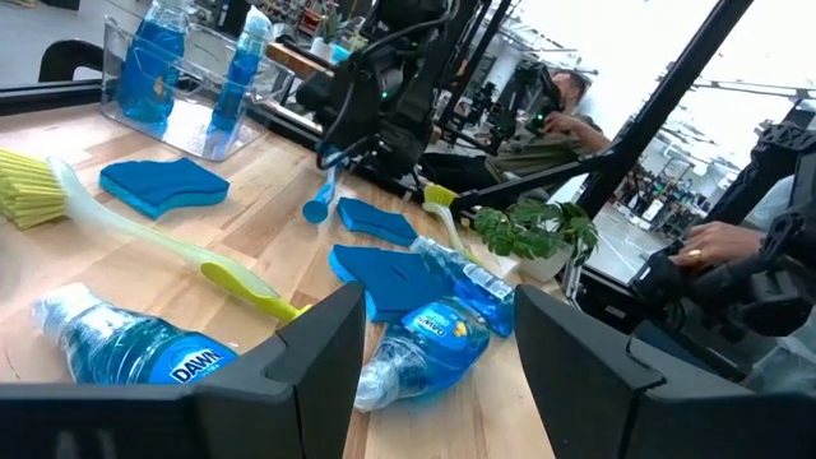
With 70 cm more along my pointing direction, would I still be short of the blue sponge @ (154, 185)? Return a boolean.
false
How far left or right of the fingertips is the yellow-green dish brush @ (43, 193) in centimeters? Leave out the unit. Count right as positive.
-28
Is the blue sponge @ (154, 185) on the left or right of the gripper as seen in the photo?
left
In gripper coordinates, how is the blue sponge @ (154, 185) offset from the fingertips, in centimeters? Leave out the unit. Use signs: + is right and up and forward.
-26, -3, 29
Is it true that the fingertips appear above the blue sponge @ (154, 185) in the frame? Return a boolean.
false
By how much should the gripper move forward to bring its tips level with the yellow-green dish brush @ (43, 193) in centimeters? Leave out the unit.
19
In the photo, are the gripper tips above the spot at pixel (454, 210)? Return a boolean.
false
